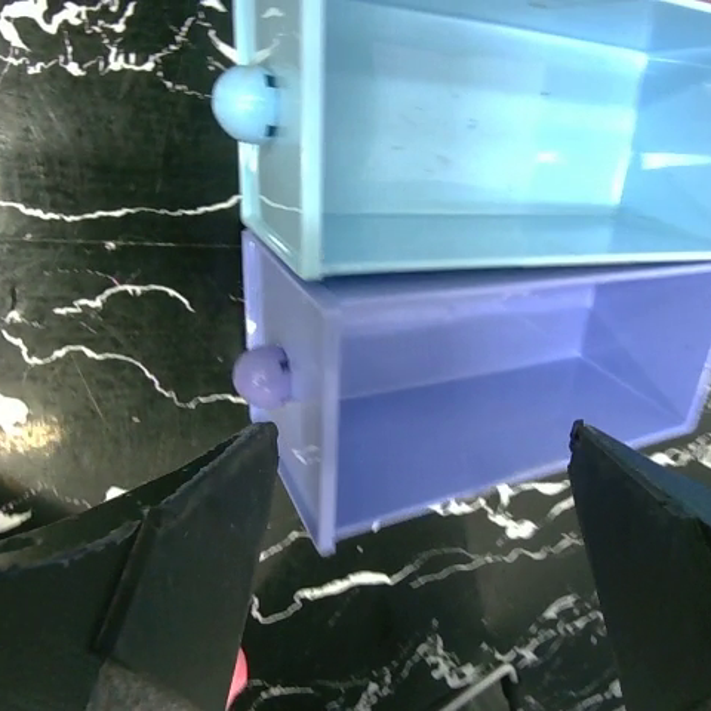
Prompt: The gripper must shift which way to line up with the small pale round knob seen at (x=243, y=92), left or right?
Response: Left.

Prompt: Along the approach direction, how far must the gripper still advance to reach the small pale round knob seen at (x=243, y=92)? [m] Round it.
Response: Roughly 0.06 meters.

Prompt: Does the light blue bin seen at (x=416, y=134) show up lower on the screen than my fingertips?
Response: No.

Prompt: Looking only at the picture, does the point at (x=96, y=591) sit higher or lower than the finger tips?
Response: Lower.

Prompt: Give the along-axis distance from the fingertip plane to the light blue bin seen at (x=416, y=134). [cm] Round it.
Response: Roughly 12 centimeters.

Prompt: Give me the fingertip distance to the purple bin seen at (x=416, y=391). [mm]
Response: Roughly 98 millimeters.

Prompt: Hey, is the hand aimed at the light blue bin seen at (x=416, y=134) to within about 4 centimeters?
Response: Yes.

